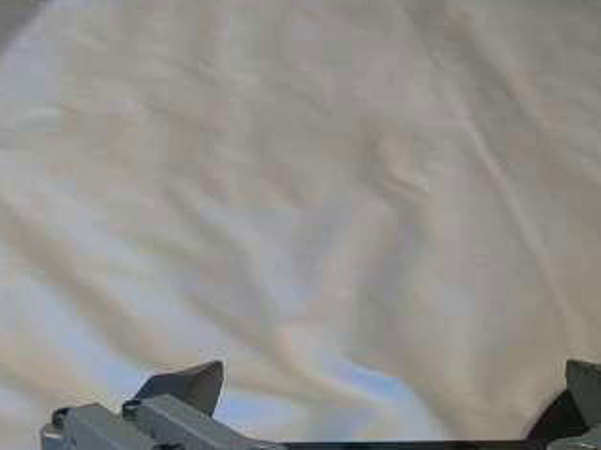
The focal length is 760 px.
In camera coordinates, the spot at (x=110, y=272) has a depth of 0.427 m.
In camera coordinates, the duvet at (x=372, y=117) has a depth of 0.651 m.
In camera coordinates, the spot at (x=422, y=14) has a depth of 0.920 m.
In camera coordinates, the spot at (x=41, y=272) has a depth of 0.423 m.
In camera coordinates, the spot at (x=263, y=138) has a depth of 0.589 m.
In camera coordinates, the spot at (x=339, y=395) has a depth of 0.365 m.
